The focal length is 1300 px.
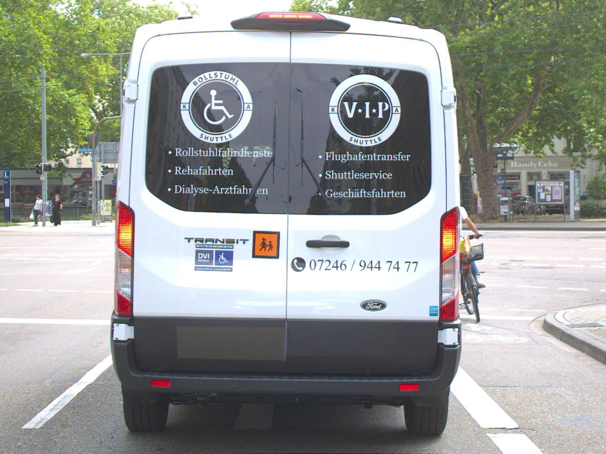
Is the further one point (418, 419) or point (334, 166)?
point (418, 419)

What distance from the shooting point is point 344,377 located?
23.3 ft

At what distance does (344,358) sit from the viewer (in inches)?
278

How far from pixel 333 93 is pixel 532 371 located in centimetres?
498

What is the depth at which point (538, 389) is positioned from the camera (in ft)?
34.5

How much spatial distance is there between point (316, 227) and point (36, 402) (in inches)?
140

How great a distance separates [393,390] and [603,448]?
168cm

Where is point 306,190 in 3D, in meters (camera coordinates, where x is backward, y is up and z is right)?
(-7.10, 0.20, 0.02)

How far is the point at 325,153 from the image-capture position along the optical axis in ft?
23.2

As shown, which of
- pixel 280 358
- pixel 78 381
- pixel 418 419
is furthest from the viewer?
pixel 78 381

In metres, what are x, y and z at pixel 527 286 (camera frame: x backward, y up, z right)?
(-21.83, -1.00, 3.78)

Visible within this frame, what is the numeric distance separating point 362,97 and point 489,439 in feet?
8.24

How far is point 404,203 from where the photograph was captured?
710cm

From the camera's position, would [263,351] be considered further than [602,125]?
No

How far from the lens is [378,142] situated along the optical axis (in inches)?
279

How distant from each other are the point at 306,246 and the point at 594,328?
773 cm

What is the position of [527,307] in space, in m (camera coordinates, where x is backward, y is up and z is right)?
(-18.67, -1.15, 3.24)

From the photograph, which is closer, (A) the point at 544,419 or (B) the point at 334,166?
(B) the point at 334,166

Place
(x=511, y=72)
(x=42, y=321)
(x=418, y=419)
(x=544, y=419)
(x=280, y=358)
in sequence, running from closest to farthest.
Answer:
(x=280, y=358), (x=418, y=419), (x=544, y=419), (x=42, y=321), (x=511, y=72)

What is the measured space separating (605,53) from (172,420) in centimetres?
5223

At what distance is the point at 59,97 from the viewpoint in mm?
76585

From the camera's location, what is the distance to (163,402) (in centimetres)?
771

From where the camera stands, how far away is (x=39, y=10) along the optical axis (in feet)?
261
